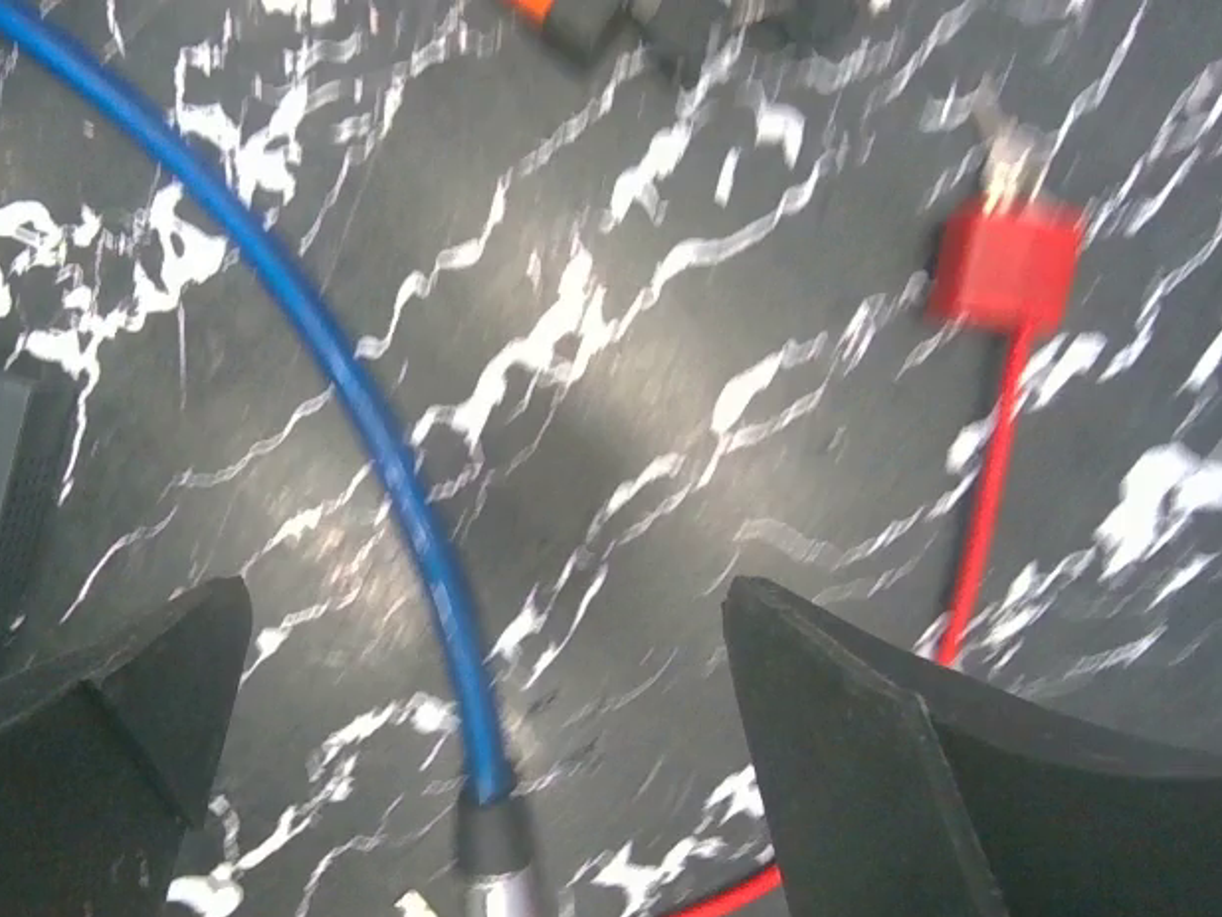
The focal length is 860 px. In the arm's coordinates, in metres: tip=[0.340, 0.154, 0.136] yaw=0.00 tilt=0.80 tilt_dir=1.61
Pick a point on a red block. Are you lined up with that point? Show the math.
Red block: at (1011, 248)
Where the gripper would land if lowered straight down: (478, 513)
Error right in the picture ≈ 0.148 m
Error up in the picture ≈ 0.076 m
Picture right, in the arm's axes = (cos(yaw), sin(yaw)) = (cos(0.00), sin(0.00)) = (1.000, 0.000)
Picture up, in the arm's axes = (-sin(yaw), cos(yaw)) = (0.000, 1.000)
Move = error right × picture right + error up × picture up = 0.148 × (1.000, 0.000) + 0.076 × (0.000, 1.000) = (0.148, 0.076) m
New position = tip + move = (0.340, 0.154) + (0.148, 0.076) = (0.488, 0.230) m
Length of the move = √(0.148² + 0.076²) = 0.166 m
Lined up (within 0.02 m)? 0.166 ≥ 0.02, so no
